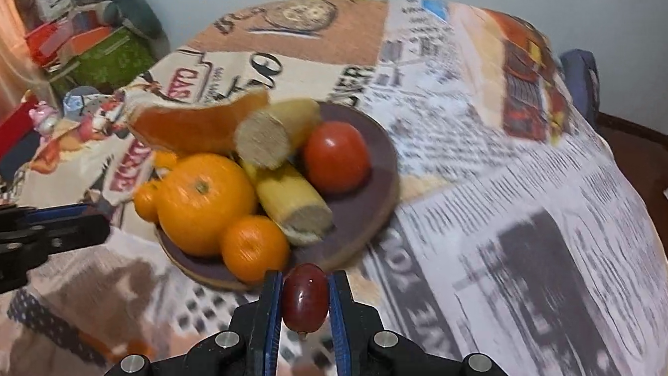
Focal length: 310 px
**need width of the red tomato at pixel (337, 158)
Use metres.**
Around 0.05 m across.

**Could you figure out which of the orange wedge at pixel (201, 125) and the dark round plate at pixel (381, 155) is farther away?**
The dark round plate is more distant.

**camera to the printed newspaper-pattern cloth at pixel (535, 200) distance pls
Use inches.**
It's roughly 7 in from the lens.

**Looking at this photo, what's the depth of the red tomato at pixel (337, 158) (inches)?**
Depth: 8 in.

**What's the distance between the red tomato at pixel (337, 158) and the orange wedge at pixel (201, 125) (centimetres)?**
That's roughly 9 cm.

